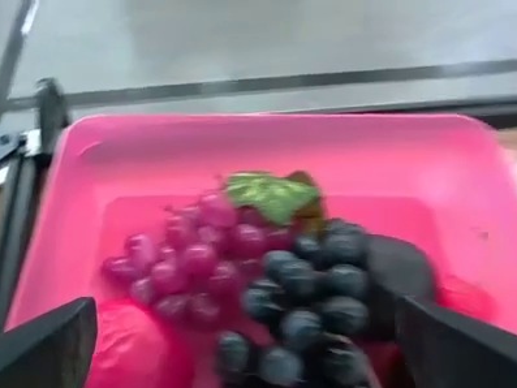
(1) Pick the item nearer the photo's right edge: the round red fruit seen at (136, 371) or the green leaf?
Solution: the green leaf
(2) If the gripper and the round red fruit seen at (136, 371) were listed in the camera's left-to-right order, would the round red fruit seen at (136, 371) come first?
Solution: yes
